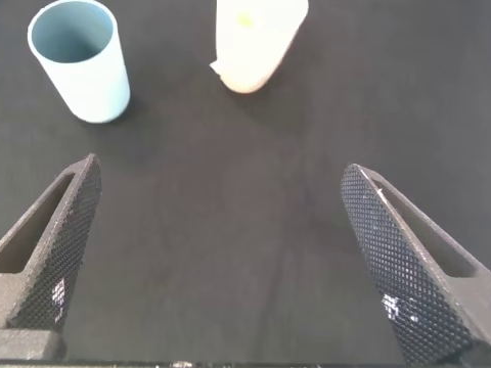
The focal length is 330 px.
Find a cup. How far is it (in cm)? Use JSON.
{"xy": [74, 42], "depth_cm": 31.3}
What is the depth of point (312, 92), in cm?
37.5
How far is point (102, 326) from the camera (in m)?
0.289
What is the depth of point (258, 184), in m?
0.337
